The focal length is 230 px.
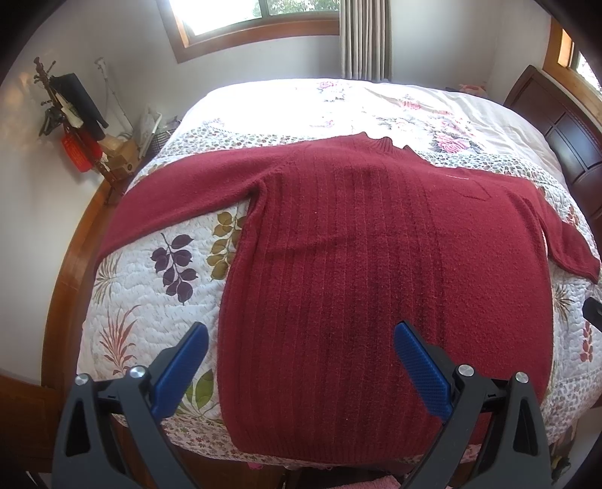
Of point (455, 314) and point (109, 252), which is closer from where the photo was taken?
point (455, 314)

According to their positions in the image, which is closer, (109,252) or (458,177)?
(109,252)

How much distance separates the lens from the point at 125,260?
0.26 m

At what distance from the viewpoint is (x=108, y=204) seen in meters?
1.72

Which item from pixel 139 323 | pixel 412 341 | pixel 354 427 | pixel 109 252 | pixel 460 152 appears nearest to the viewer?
pixel 412 341

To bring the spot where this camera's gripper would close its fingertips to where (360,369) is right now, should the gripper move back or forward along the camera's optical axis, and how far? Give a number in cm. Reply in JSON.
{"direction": "forward", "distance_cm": 6.7}

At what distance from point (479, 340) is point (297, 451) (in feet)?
0.77

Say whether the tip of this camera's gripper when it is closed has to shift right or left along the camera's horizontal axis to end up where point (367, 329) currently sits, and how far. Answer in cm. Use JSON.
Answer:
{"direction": "right", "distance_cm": 6.5}

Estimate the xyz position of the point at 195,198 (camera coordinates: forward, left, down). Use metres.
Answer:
(0.298, 0.150, -0.082)

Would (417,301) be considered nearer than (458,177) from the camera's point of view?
Yes

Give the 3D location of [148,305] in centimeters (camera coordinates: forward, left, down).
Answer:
(23.5, 18.7, 6.1)

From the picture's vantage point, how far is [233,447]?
0.22m

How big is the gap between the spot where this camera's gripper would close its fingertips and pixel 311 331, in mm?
101

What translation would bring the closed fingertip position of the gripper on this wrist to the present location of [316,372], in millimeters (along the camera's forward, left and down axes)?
(75, -15, 79)

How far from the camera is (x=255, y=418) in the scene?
20.0 centimetres

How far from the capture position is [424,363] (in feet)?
0.25

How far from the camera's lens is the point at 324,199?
293 millimetres

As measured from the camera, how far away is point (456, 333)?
0.607ft

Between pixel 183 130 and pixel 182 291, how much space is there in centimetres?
99.1

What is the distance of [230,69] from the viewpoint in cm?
137.0

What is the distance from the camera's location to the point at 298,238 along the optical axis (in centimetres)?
26.9

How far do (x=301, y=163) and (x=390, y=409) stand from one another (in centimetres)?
33.0

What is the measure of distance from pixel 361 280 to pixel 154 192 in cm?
33.4

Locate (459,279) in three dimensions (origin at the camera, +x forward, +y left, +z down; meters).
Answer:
(0.206, -0.171, 0.026)

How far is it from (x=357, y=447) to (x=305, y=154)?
1.301ft

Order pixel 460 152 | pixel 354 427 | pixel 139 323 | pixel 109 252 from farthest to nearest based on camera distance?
pixel 460 152 > pixel 109 252 > pixel 139 323 > pixel 354 427

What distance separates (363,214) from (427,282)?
0.12 metres
